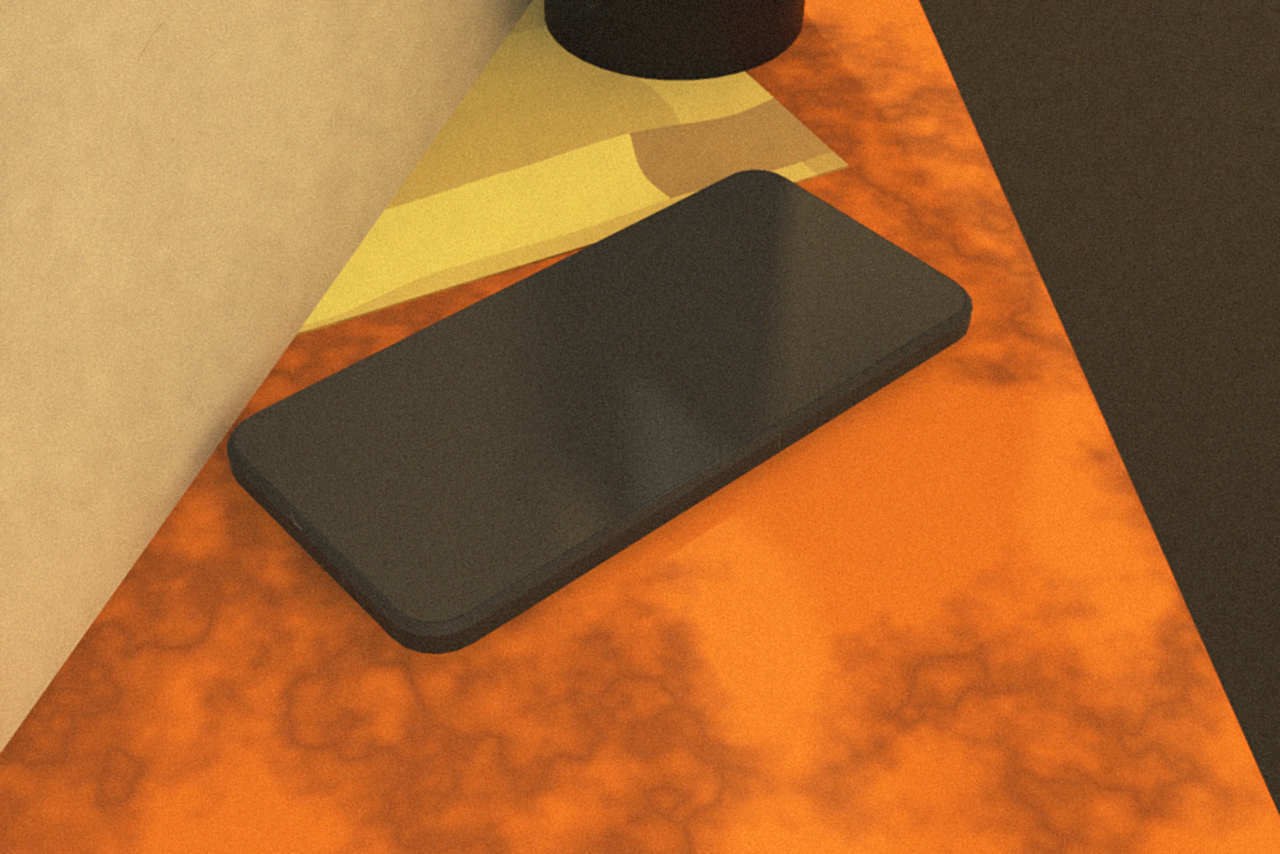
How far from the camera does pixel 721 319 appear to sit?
379mm

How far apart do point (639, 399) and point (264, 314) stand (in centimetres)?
8.4

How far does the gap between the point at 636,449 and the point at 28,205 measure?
129 mm

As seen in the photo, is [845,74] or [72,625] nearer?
[72,625]

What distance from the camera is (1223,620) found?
1.46 meters

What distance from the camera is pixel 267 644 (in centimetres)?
32.0

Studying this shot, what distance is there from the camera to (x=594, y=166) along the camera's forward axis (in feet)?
1.44

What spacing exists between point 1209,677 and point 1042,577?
3.7 cm

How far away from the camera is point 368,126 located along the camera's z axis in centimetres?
40.3

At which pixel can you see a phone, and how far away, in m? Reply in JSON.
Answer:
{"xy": [589, 404], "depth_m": 0.358}

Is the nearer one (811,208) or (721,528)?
(721,528)

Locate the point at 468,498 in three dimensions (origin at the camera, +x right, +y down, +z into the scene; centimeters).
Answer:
(-3.4, 1.4, 33.6)

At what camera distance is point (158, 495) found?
338 millimetres

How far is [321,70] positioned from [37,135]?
0.11 meters

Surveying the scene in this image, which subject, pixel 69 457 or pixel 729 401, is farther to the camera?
pixel 729 401

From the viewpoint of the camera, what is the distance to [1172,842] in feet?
0.95

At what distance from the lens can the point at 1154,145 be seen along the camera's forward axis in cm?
200.3

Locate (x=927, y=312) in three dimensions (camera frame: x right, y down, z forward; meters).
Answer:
(0.065, -0.026, 0.382)
